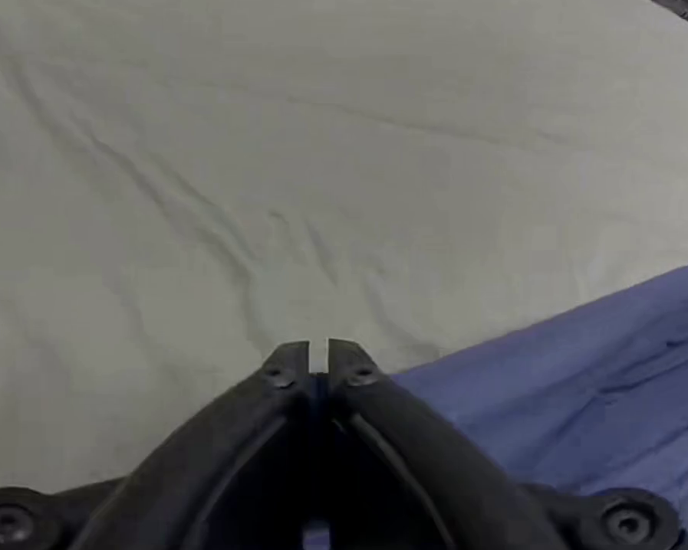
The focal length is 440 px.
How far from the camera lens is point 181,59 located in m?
0.31

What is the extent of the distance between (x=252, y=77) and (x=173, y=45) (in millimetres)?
80

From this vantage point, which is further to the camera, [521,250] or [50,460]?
[521,250]

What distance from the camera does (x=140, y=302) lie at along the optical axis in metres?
0.22

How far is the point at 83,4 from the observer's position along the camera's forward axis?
0.31 m

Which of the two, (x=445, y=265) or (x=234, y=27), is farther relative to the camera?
(x=234, y=27)

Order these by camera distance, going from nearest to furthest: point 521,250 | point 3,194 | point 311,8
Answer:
point 3,194
point 521,250
point 311,8

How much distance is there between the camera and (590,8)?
2.034 ft

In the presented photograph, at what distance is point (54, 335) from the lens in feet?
0.65

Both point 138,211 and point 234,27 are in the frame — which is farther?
point 234,27

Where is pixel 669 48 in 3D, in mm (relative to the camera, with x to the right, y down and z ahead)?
(670, -394, 637)

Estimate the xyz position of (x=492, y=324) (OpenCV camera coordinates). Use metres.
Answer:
(0.091, 0.034, 0.266)

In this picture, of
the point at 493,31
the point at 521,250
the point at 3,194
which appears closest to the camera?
the point at 3,194

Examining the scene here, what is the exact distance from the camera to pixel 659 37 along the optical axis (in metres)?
0.66

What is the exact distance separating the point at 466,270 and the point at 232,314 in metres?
0.15

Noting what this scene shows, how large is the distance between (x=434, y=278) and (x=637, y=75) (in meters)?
0.53

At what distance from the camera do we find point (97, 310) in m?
0.21

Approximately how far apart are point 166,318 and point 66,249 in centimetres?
7.3

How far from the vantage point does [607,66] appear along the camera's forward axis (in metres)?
0.49

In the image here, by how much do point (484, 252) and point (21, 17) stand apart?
1.501 feet

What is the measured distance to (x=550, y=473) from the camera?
18.5 centimetres

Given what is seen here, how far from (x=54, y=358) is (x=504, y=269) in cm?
27.5

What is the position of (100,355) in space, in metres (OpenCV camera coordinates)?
(-0.122, 0.048, 0.202)
